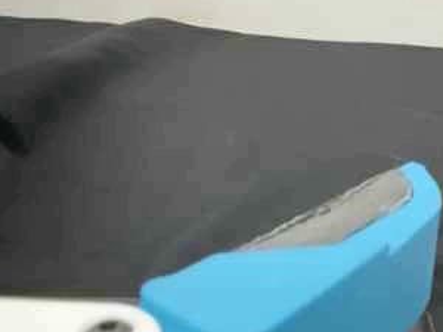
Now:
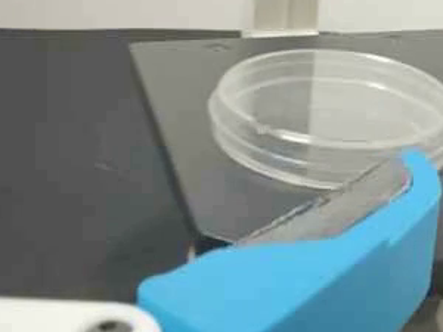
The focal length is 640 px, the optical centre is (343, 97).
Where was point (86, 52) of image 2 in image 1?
[358, 65]
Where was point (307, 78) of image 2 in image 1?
out of view
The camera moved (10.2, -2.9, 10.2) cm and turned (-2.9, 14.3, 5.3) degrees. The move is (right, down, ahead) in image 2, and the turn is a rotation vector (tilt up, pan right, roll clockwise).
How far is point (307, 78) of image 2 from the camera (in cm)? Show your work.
Same point in image 1: out of view, so can't triangulate
Depth by eye ≈ 25.6 cm
